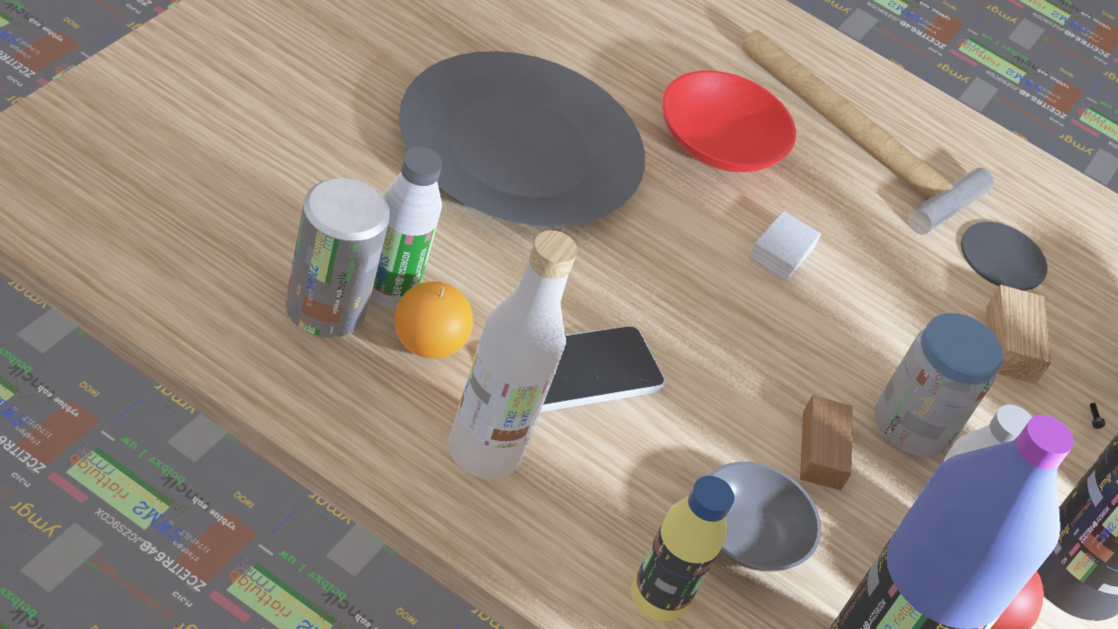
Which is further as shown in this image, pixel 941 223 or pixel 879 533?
pixel 941 223

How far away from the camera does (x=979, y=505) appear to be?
41.92 inches

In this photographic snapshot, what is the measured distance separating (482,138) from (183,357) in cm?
38.2

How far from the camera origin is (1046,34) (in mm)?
3503

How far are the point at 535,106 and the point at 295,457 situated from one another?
0.480 meters

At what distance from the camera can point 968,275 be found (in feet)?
5.257

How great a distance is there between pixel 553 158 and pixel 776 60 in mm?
296

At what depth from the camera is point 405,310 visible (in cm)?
134.1

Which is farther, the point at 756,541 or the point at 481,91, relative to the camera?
the point at 481,91

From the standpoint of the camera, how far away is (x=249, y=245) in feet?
4.617

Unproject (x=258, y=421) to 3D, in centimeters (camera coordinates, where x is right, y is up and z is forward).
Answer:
(-22.9, -8.1, 129.1)

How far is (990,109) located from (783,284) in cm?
189.4

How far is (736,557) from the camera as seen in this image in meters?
1.281

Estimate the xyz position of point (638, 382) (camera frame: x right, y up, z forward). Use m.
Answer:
(0.065, -0.056, 1.401)

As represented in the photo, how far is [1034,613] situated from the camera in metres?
1.279

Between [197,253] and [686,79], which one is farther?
[686,79]

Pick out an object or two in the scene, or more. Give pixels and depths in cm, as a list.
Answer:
- coaster (1004, 256): 162.7 cm
- bowl (728, 121): 166.1 cm

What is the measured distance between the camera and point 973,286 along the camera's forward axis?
1.593 m
